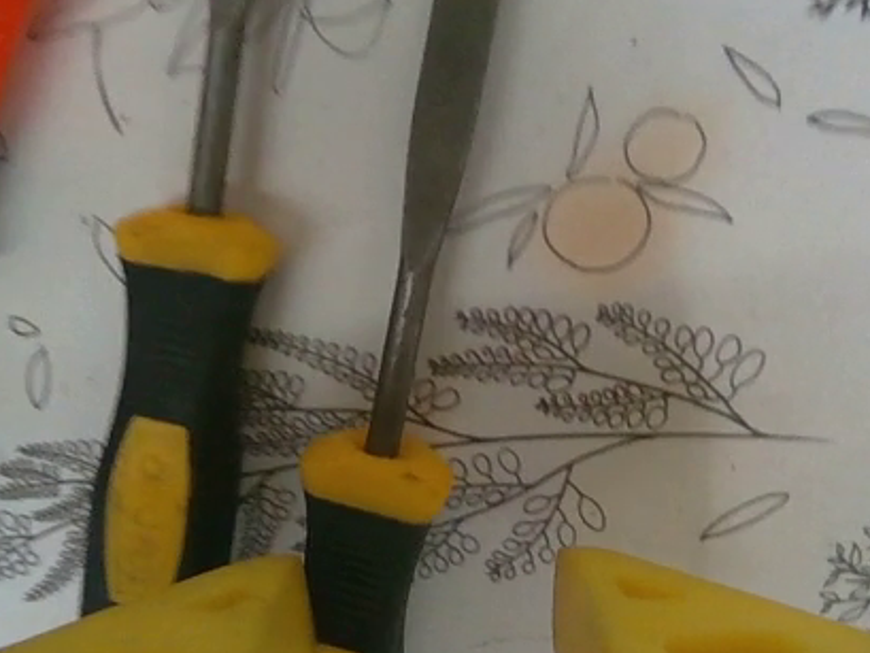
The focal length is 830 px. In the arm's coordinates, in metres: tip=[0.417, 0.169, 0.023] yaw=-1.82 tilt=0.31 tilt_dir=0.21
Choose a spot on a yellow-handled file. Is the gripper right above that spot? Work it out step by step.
Yellow-handled file: at (373, 479)
Where the gripper would land: (441, 553)
Error right in the picture ≈ -0.006 m
Error up in the picture ≈ 0.014 m
Picture right, in the arm's axes = (cos(yaw), sin(yaw)) = (cos(-1.82), sin(-1.82)) = (-0.247, -0.969)
Picture up, in the arm's axes = (-sin(yaw), cos(yaw)) = (0.969, -0.247)
Move = error right * picture right + error up * picture up = -0.006 * (-0.247, -0.969) + 0.014 * (0.969, -0.247) = (0.015, 0.002) m
Target = tip + move = (0.417, 0.169) + (0.015, 0.002) = (0.432, 0.171) m
Distance to move = sqrt(0.015^2 + 0.002^2) = 0.015 m
Lined up (within 0.02 m)? 0.015 < 0.02, so yes
